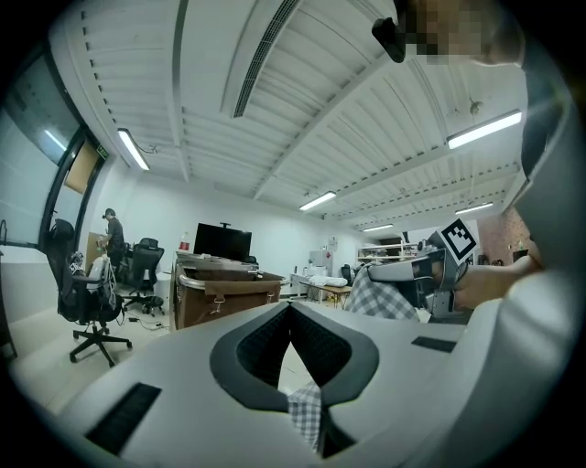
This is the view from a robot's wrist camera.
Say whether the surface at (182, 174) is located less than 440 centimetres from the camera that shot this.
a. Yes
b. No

a.

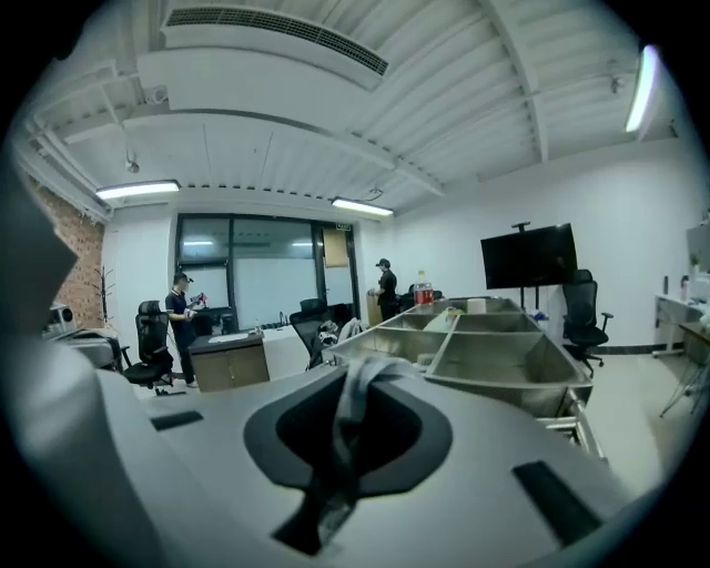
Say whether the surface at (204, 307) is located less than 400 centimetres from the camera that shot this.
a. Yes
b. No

a.

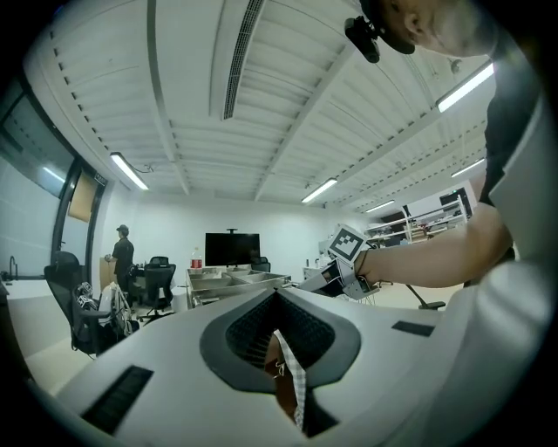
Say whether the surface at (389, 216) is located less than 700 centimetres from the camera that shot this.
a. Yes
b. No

a.

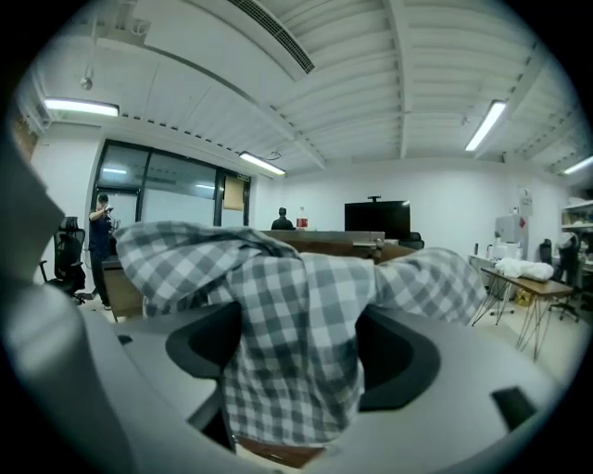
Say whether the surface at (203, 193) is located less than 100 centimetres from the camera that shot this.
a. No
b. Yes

a.

